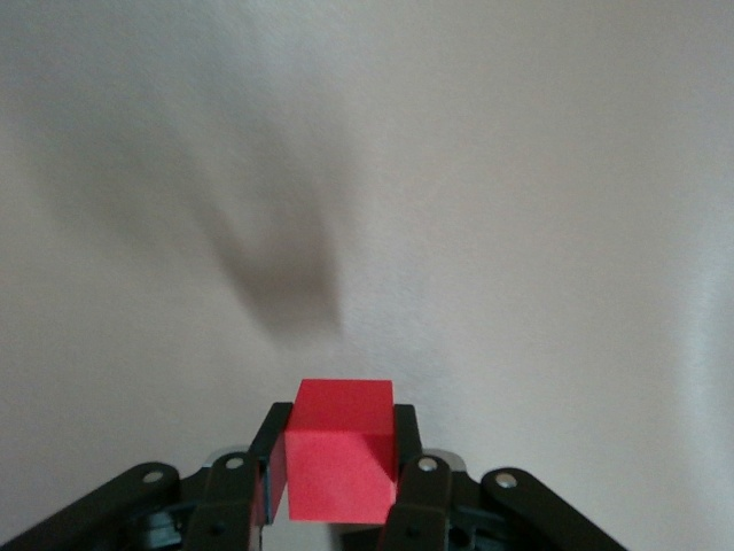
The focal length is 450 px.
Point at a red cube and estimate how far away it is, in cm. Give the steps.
Position in the image: (340, 431)
Endpoints: (341, 380), (341, 522)
Apparent span = 522 - 380 = 142 px
True span ≈ 4.8 cm
Distance from the camera = focal length * true span / apparent span = 450 * 4.8 / 142 = 15.2 cm
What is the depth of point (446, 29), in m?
0.20
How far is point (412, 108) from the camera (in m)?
0.20
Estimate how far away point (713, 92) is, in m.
0.22
